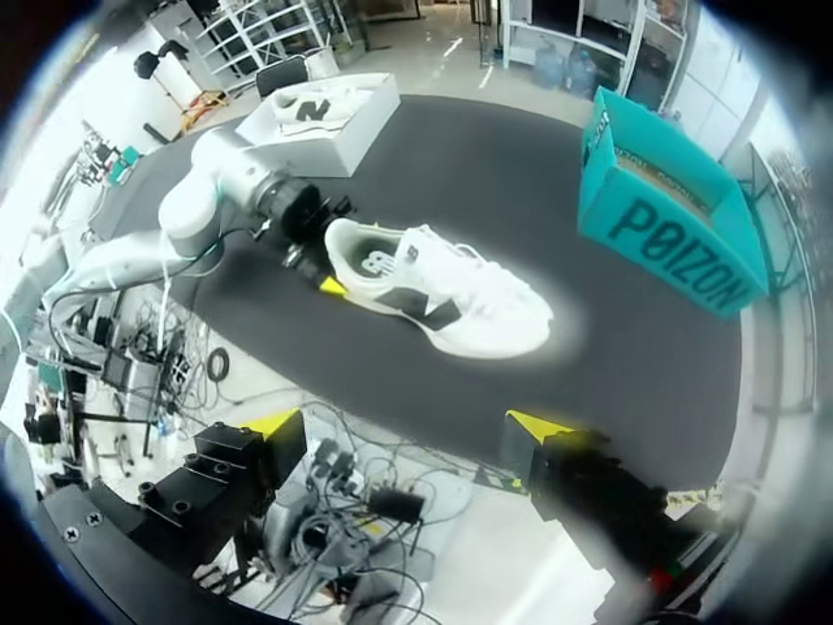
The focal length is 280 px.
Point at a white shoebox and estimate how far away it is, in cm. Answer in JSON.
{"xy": [316, 152], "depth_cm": 42.0}
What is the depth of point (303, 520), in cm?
79.6
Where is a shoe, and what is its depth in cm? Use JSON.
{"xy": [473, 309], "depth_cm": 28.6}
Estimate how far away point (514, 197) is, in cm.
40.6
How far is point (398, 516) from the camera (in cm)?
83.2
